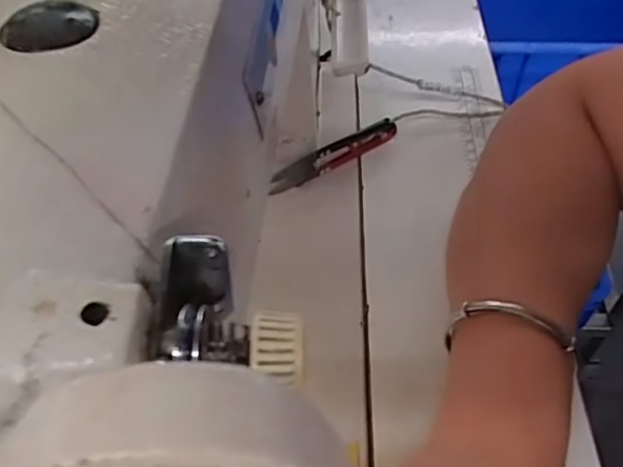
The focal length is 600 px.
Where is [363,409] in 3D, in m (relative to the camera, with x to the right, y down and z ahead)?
(0.027, 0.092, 0.313)

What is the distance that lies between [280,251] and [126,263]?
26.3cm

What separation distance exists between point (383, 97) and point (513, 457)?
301mm

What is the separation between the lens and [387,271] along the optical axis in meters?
0.36

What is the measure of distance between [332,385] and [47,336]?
24.3cm

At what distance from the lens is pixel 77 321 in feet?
0.30

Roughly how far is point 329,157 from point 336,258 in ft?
0.24

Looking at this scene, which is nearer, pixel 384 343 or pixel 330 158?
pixel 384 343

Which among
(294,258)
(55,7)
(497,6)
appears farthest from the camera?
(497,6)

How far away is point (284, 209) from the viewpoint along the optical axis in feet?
1.29

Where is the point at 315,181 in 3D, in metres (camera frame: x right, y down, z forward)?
(0.003, -0.036, 0.413)

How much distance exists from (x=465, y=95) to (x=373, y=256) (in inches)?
6.44

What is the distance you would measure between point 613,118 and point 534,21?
820 millimetres

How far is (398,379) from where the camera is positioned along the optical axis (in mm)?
324

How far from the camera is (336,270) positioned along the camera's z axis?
36.6 centimetres

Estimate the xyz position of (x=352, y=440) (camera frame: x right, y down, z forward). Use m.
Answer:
(0.020, 0.104, 0.301)

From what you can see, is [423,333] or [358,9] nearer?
[423,333]

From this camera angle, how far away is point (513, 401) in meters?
0.26

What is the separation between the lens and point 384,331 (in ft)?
1.12

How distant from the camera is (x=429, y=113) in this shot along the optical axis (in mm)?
443

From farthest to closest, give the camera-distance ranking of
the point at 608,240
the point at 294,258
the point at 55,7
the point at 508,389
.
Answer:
the point at 294,258
the point at 608,240
the point at 508,389
the point at 55,7

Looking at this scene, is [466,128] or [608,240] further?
[466,128]

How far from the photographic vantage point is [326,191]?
41.2cm
